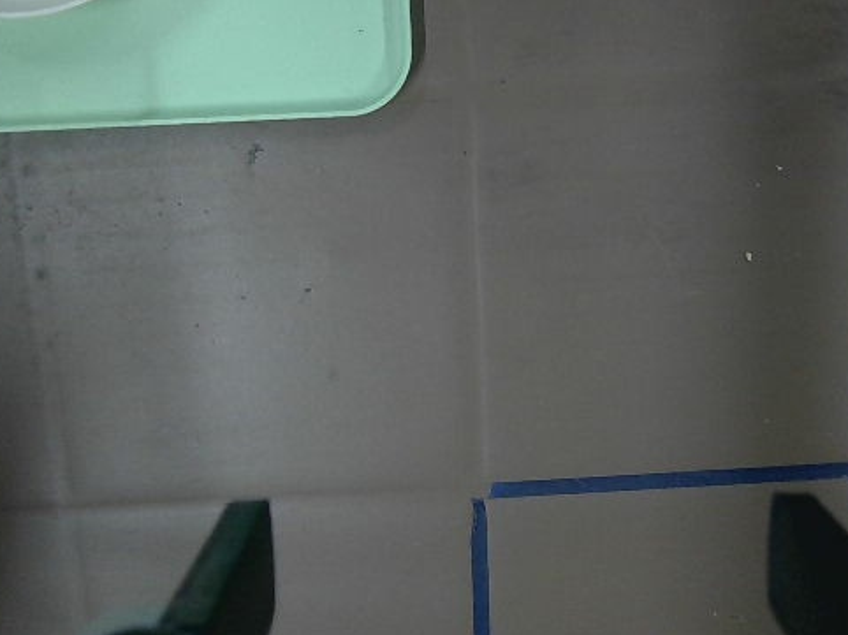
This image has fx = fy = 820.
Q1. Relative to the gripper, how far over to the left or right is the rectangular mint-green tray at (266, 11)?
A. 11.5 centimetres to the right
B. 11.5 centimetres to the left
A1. B

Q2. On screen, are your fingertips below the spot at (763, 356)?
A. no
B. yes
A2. B

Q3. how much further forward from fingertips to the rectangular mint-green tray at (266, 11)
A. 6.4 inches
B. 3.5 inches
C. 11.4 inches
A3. C

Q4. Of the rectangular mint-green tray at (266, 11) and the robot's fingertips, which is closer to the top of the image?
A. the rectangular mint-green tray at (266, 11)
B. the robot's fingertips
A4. A

